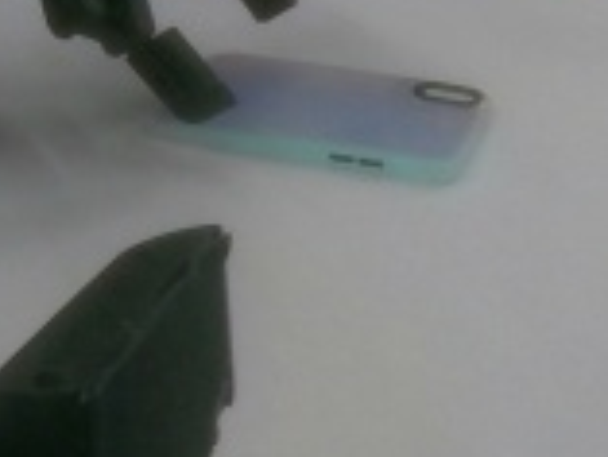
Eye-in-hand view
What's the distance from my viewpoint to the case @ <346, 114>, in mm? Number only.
395

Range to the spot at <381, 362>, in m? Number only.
0.268

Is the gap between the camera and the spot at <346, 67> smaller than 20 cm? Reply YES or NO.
NO

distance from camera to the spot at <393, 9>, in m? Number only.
0.503

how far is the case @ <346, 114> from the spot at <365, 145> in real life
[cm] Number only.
3.1

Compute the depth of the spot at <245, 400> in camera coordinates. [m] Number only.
0.260

